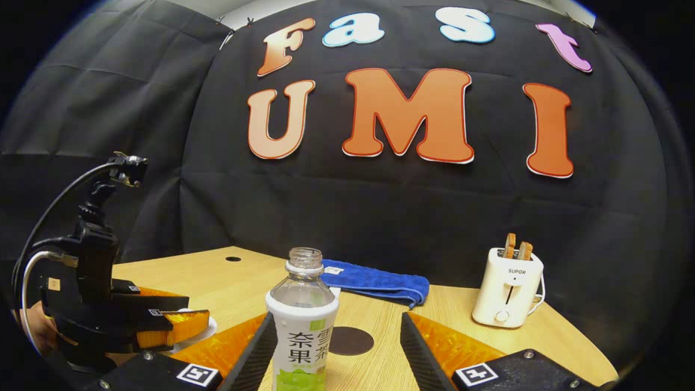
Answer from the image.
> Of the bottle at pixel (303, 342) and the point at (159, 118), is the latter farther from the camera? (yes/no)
Yes
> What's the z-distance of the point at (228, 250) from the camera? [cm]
80.3cm
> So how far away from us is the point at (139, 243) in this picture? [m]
0.758m
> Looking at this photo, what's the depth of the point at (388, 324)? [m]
0.387m
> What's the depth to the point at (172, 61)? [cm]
80.7cm
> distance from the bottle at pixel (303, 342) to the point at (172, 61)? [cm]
143.7cm
